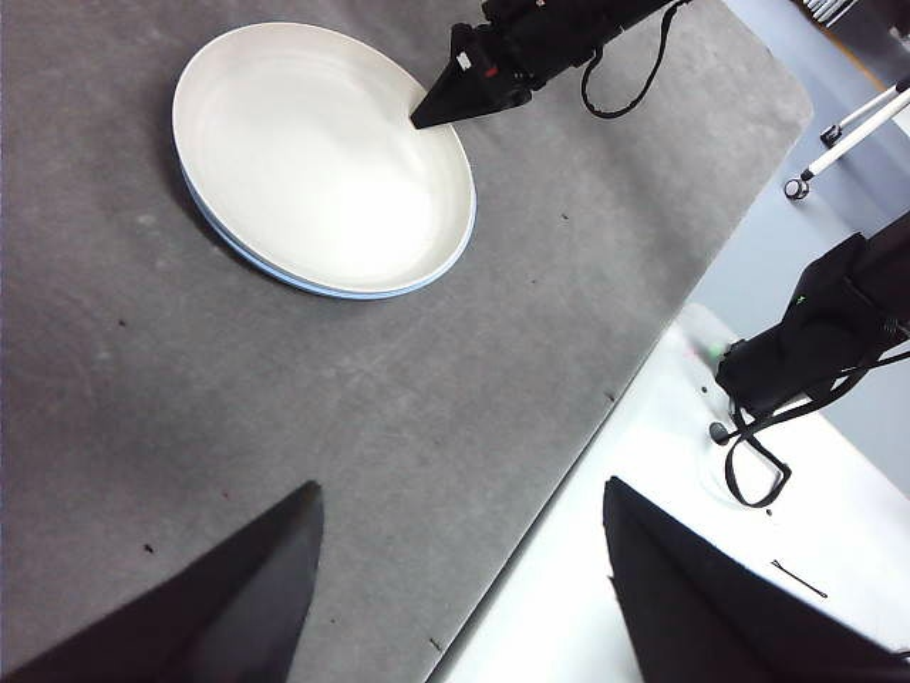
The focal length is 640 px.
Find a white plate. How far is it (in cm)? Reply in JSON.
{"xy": [314, 158], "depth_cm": 45.3}
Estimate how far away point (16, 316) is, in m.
0.33
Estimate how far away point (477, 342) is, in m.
0.46
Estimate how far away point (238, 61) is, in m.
0.44
